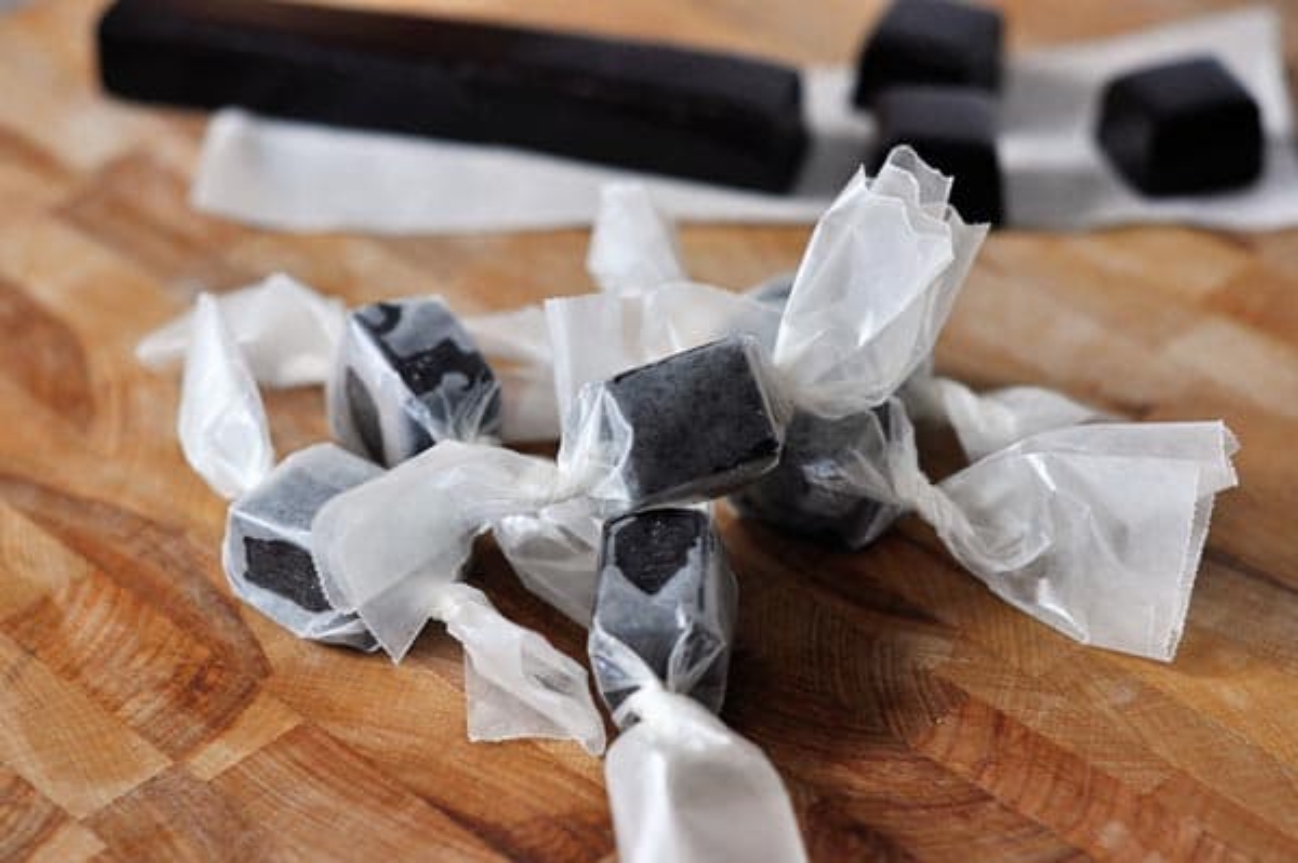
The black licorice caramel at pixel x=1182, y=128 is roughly 0.9 in across.
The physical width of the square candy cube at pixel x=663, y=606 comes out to 0.6 in.
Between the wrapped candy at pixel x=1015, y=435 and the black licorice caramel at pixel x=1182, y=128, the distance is 3.1 in.
